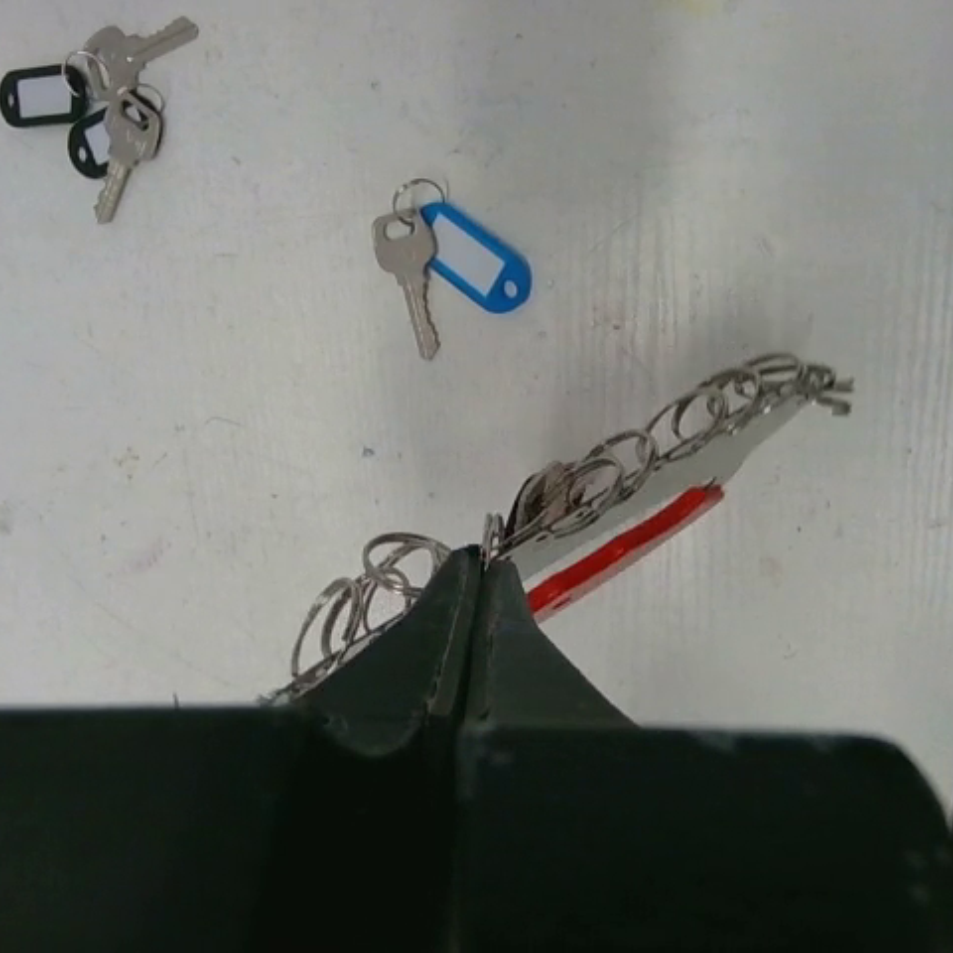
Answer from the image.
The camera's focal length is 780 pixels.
check: width of the blue-tagged key at <477, 263> < 2 inches? Answer yes or no.
Answer:
Yes.
Estimate how far the blue-tagged key at <477, 263> lies from the black-tagged key at <34, 98> in the physical scene. Answer in inches. No need to be exact. Number only.
Answer:
8
So how far away from us is the black-tagged key at <34, 98> in this picture, in inches? No need to be exact. Number only.
Answer:
12
Work out how far the blue-tagged key at <477, 263> is from the camera's viewpoint. Answer in inches. No need to be exact. Number only.
Answer:
11
